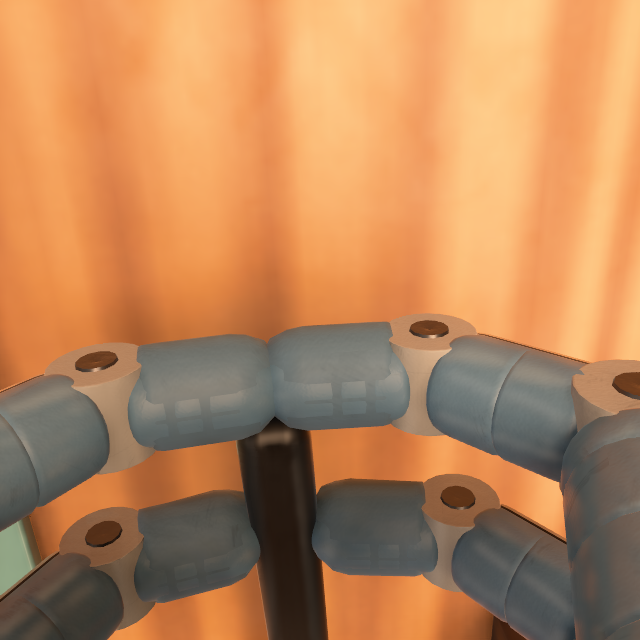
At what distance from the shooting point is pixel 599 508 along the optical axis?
0.206 feet

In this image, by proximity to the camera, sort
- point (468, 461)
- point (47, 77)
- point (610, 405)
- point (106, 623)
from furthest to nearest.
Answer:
point (468, 461) > point (47, 77) > point (106, 623) > point (610, 405)

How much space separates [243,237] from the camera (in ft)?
0.568

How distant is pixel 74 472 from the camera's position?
0.088 m

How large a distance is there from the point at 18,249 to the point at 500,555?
146 mm

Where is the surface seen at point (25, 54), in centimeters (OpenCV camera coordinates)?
(-7.4, -6.7, 15.1)

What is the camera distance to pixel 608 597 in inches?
2.09

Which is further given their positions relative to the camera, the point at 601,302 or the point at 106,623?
the point at 601,302

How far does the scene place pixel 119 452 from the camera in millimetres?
96

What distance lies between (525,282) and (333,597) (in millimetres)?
138

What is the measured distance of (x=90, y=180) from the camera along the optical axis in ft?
0.536

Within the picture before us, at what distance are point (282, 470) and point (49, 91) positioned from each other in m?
0.116

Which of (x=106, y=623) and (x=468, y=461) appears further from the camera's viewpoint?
(x=468, y=461)

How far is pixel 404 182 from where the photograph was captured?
0.171 m

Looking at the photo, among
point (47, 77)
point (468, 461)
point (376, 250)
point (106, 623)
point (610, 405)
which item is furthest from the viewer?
point (468, 461)

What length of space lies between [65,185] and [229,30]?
0.197 feet

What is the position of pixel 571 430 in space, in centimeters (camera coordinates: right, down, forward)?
(3.4, 1.5, 8.1)

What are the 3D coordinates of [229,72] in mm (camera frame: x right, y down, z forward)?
(-24, -64, 156)

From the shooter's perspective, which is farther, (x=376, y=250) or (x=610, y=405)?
(x=376, y=250)

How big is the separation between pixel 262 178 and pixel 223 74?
0.093ft

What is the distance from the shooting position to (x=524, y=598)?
0.328 feet

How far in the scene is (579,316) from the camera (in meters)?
0.193
